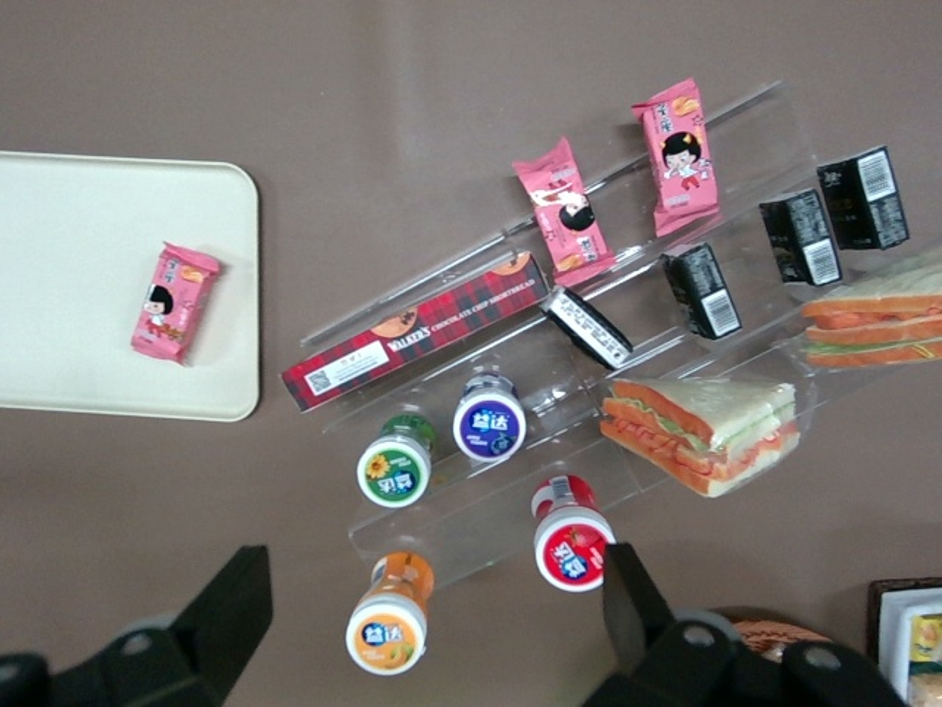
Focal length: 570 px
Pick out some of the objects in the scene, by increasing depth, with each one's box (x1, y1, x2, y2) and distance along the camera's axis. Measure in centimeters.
- sandwich: [601, 379, 799, 498], 33.2 cm
- sandwich: [802, 249, 942, 367], 35.6 cm
- small black box: [817, 146, 910, 249], 42.0 cm
- small black box: [759, 189, 842, 286], 42.2 cm
- small black box: [661, 243, 742, 339], 43.1 cm
- red plaid box: [281, 252, 548, 412], 46.7 cm
- pink snack packet: [631, 78, 718, 237], 48.4 cm
- pink snack packet: [512, 137, 615, 287], 50.6 cm
- pink snack packet: [131, 243, 221, 364], 55.2 cm
- white tray: [0, 152, 259, 421], 58.1 cm
- white tray: [879, 588, 942, 701], 58.3 cm

